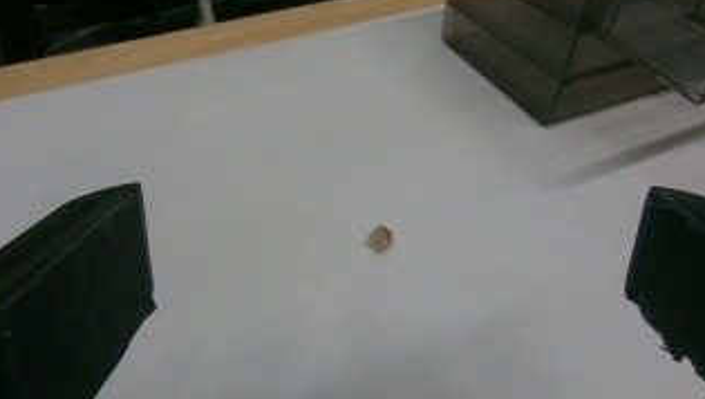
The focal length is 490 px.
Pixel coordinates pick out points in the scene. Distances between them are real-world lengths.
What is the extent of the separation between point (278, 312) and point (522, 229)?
137mm

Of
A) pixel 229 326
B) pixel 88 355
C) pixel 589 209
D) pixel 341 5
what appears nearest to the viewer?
pixel 88 355

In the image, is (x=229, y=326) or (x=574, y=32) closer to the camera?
(x=229, y=326)

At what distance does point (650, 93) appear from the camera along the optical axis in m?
0.35

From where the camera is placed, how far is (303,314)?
0.750 feet

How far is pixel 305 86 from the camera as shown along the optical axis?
1.194 ft

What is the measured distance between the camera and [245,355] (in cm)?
21.4

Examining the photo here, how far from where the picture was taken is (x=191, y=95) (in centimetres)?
35.6

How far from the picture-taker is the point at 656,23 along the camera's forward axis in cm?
24.1

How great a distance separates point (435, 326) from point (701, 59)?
17.5 centimetres

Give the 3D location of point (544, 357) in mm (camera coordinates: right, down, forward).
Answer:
(84, 69, 215)

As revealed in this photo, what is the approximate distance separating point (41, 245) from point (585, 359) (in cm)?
21.6

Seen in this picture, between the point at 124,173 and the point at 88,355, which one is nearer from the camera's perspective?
the point at 88,355

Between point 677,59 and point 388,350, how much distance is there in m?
0.20

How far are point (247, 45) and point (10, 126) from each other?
204mm

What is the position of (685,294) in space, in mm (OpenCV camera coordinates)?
(52, 15, 77)

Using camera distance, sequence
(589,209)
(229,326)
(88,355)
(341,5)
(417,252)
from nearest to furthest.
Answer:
(88,355), (229,326), (417,252), (589,209), (341,5)

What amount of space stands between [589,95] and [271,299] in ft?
0.81

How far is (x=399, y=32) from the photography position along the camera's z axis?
423 mm

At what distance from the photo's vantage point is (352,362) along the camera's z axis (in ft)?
0.70

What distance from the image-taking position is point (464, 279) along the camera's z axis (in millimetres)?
243

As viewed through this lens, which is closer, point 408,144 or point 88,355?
point 88,355

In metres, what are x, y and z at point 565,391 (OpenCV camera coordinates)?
(0.088, 0.079, 0.204)
